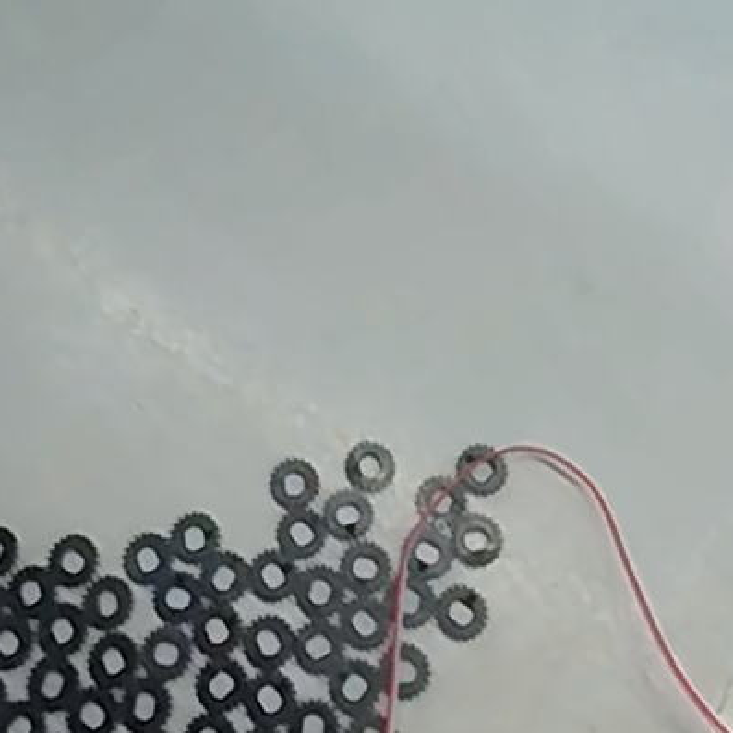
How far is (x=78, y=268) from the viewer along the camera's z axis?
10.03 inches

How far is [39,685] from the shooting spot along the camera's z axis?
0.226 m

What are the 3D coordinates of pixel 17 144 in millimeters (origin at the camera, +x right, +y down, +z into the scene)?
(-90, -57, 268)

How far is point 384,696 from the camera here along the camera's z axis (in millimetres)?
225

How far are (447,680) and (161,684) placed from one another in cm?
5.7

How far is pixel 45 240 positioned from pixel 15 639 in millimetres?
91

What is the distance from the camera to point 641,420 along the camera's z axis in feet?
0.802

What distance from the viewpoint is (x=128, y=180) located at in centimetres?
26.4

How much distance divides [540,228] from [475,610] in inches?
3.49

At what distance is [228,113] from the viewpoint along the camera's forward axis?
0.890 ft

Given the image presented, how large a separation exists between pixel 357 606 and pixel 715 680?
72 mm

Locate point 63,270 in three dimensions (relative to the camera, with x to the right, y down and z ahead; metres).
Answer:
(-0.073, -0.023, 0.254)

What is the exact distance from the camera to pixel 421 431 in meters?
0.239

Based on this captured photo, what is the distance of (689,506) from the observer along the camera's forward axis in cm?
23.9

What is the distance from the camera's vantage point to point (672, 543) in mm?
237

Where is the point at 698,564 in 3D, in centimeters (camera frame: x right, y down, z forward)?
(6.8, 4.0, 23.5)
